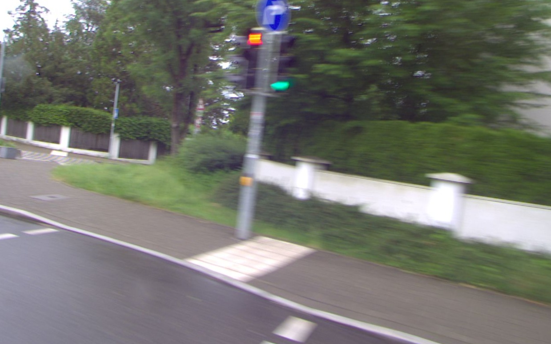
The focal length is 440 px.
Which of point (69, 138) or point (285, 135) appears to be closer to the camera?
point (285, 135)

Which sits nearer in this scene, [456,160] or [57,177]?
[456,160]

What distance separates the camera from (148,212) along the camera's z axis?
813 centimetres

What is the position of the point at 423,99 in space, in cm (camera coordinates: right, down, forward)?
(315, -152, 984)

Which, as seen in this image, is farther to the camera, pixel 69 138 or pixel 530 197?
pixel 69 138

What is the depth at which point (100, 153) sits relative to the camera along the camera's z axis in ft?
91.2

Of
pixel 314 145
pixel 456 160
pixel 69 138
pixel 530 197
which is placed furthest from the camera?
pixel 69 138

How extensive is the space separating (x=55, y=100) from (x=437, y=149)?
1043 inches

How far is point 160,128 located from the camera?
98.6ft

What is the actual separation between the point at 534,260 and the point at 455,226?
108 cm

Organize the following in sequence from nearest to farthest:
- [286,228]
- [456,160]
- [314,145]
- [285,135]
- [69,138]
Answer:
[456,160], [286,228], [314,145], [285,135], [69,138]

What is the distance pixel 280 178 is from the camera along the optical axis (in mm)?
9974

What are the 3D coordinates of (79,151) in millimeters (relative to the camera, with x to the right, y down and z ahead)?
(-12752, -1292, 27370)

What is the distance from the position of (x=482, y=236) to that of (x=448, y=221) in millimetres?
508

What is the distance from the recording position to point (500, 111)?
8.47m

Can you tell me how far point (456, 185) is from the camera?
284 inches

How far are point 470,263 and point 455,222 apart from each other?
906 millimetres

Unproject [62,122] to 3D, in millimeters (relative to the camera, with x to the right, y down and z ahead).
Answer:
(-13733, -3079, 26829)

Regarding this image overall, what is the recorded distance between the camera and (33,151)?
80.7 ft

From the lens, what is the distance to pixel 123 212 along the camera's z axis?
7918mm

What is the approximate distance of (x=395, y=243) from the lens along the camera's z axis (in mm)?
7121

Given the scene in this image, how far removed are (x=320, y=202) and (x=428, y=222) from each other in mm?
1933

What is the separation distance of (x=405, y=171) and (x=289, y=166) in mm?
2498
